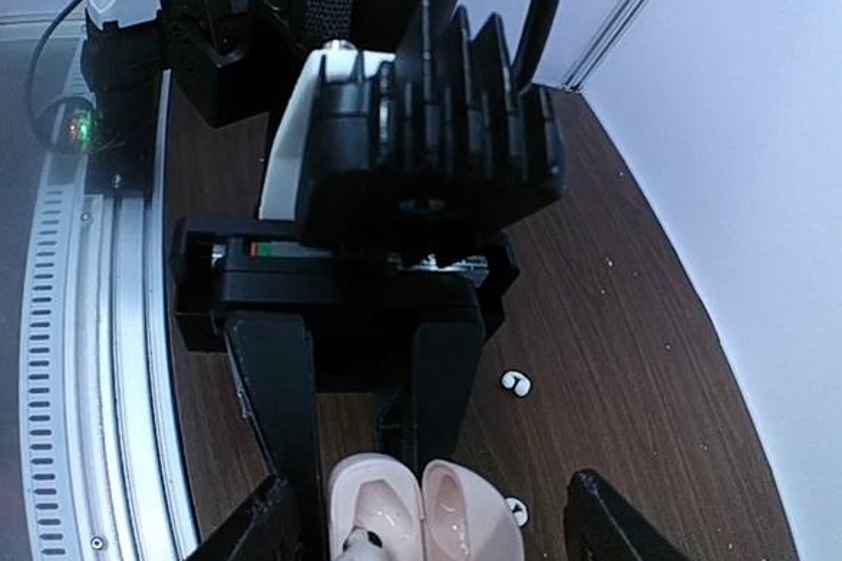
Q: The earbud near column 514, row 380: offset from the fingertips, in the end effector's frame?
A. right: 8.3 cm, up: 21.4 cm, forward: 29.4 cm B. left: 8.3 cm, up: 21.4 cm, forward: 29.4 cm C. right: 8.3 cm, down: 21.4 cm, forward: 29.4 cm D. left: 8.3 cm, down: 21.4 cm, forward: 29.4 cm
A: C
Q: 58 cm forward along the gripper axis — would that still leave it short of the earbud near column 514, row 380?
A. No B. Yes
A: A
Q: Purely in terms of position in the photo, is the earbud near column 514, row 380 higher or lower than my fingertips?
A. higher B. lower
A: A
